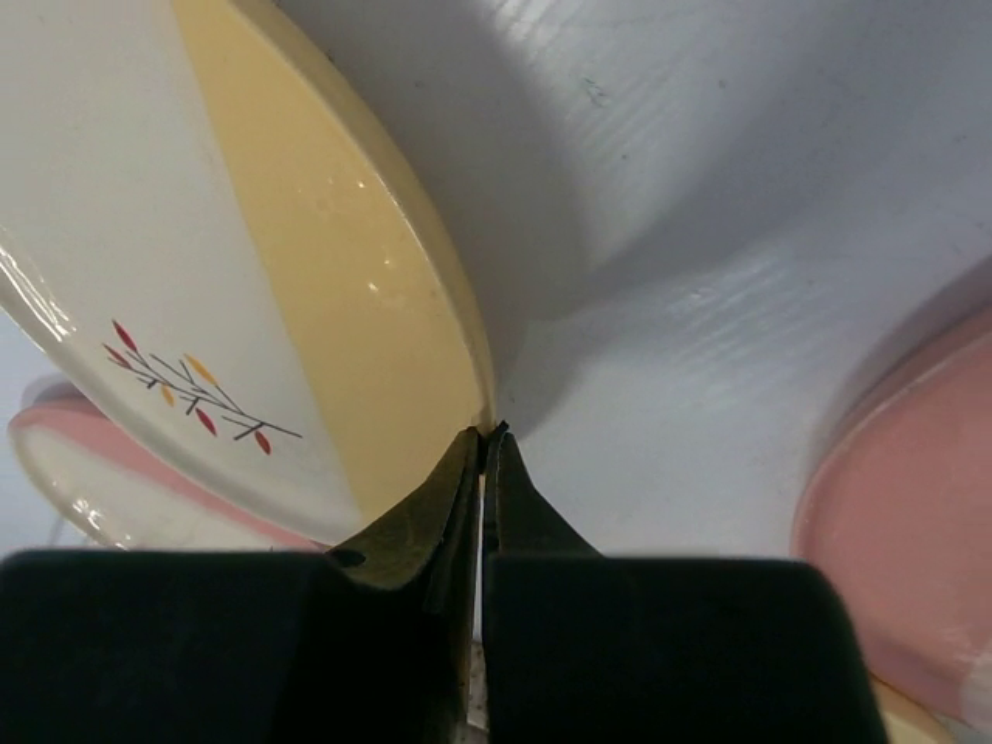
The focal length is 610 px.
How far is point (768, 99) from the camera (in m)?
0.11
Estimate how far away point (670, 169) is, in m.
0.12
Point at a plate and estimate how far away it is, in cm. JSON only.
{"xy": [228, 256], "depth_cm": 18.2}
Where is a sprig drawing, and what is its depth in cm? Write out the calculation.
Location: (183, 380)
Edge pixels: (115, 332), (271, 447)
Size in pixels = √((271 − 115)² + (447 − 332)²) = 194 px
True size ≈ 7.2 cm
Depth = focal length × true size ÷ size in pixels = 610 × 7.2 ÷ 194 = 22.6 cm
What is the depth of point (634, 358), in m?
0.16
